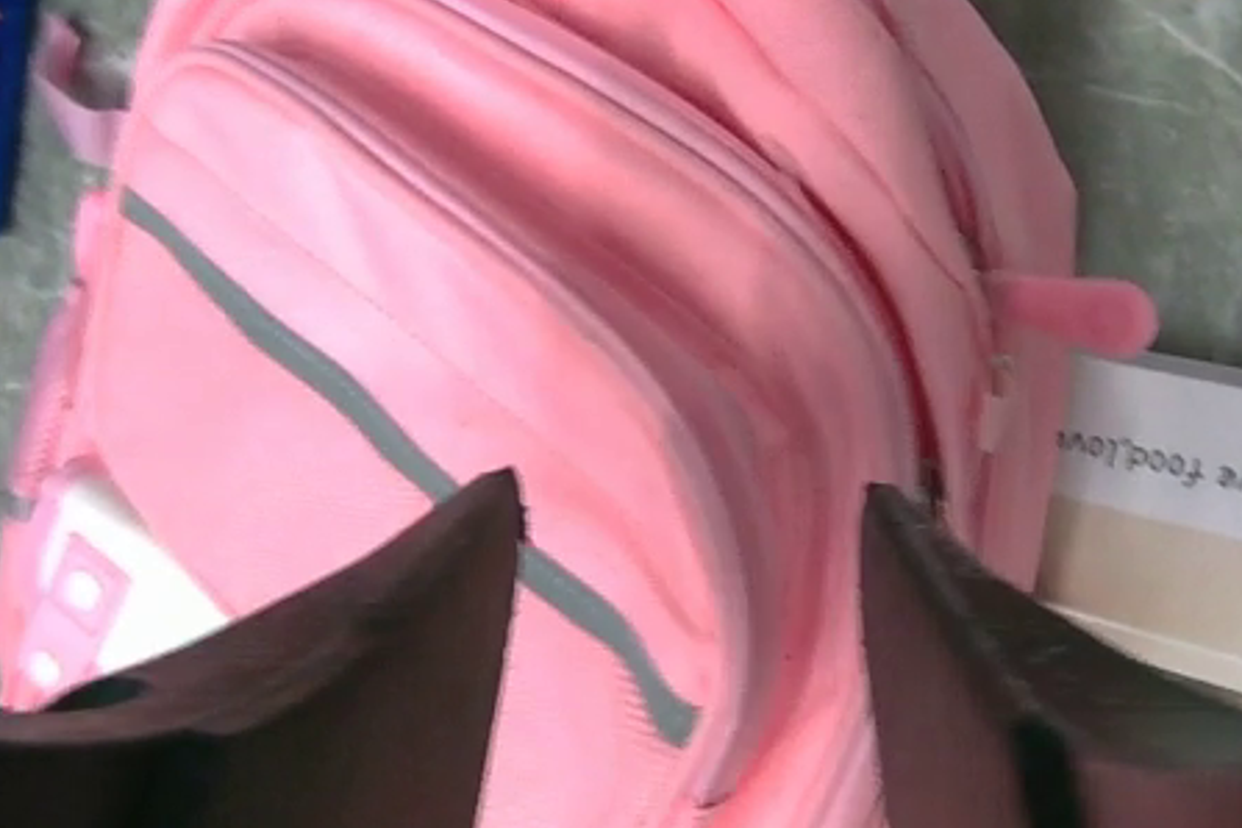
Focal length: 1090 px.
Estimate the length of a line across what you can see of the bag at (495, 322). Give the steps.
Real size ≈ 24.7 cm
Endpoints: (112, 178), (1040, 529)
Size in the image = √((1040 - 112)² + (529 - 178)²) = 992 px
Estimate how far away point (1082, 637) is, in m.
0.093
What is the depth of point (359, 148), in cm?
22.5
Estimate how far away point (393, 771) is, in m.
0.096
